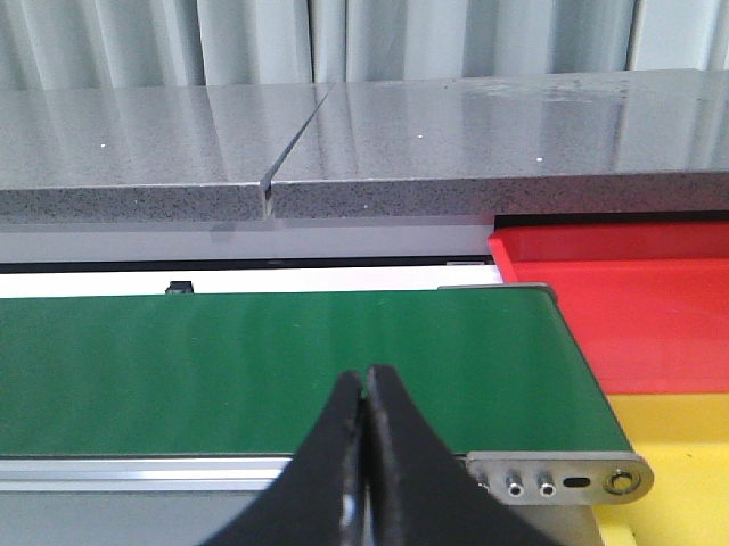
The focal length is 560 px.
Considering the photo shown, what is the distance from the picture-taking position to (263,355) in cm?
32.6

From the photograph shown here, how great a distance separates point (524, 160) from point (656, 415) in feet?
0.940

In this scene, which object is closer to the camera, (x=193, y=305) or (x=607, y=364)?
(x=193, y=305)

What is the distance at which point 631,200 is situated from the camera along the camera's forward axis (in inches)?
20.17

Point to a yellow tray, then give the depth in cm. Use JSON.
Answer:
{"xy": [684, 437], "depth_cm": 33.7}

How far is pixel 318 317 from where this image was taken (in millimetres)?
360

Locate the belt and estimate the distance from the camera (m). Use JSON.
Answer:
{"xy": [275, 364], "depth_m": 0.318}

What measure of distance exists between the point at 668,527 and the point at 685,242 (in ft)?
1.091

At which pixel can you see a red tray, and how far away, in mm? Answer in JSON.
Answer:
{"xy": [638, 308], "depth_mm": 478}

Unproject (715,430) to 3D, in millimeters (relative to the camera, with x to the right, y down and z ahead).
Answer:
(210, 101, 335)

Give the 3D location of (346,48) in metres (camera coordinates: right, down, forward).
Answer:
(-0.027, -0.404, 1.074)

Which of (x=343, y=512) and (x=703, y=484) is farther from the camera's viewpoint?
(x=703, y=484)

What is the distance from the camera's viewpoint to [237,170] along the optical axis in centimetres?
56.7

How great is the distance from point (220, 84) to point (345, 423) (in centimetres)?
113.8

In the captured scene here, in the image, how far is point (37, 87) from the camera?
1174 millimetres

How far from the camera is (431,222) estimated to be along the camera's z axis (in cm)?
54.8

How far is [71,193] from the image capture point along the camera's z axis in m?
0.540

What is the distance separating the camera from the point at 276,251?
1.895 ft

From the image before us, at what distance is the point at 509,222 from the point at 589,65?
70.2cm

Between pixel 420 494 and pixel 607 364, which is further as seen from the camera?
pixel 607 364
